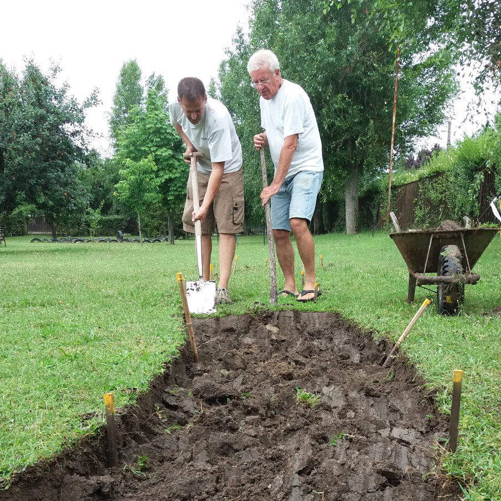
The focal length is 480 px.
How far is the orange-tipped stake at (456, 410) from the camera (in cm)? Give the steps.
Endpoints: (458, 369), (452, 452)
Real size ~ 33.3 cm
Size in the image = sqrt((458 - 452)**2 + (452 - 369)**2) = 83 px
Depth = focal length * real size / size in the image = 480 * 33.3 / 83 = 192.6 cm
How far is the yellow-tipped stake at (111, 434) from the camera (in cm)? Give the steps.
Endpoints: (109, 393), (113, 466)
Real size ~ 31.5 cm
Size in the image = sqrt((113 - 109)**2 + (466 - 393)**2) = 73 px
Depth = focal length * real size / size in the image = 480 * 31.5 / 73 = 207.1 cm
